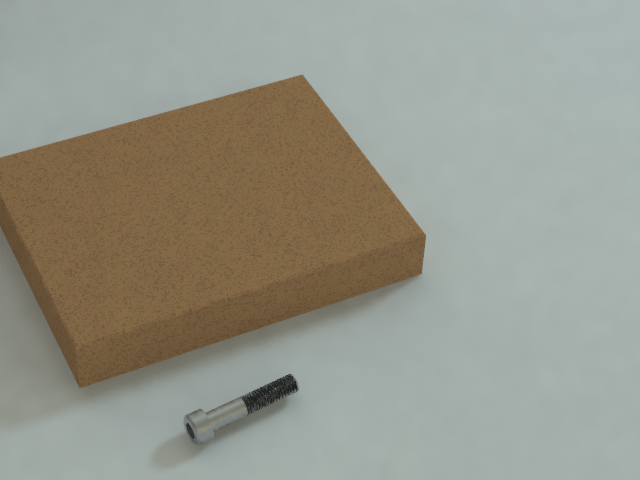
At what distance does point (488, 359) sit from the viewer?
2.014ft

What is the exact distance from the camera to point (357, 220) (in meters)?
0.634

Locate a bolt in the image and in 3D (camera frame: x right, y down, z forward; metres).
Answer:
[236, 409], at (-0.032, 0.064, 0.579)

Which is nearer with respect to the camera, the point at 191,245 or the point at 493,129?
the point at 191,245

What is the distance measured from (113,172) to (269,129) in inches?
2.87

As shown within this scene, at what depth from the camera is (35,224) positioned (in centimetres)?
62.6

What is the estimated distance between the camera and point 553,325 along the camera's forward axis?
0.629m

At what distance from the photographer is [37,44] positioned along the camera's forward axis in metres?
0.753

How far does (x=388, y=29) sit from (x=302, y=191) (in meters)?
0.159

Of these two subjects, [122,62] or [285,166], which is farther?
[122,62]

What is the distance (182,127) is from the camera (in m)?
0.673

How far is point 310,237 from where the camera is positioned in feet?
2.053

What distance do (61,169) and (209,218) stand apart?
0.231 ft

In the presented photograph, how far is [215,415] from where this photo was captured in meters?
0.575

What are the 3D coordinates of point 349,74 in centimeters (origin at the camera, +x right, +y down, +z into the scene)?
(1.4, -8.1, 74.5)

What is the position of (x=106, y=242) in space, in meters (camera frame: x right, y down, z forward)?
(-0.087, 0.001, 0.620)

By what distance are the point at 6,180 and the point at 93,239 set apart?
2.09 inches

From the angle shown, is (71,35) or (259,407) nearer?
(259,407)
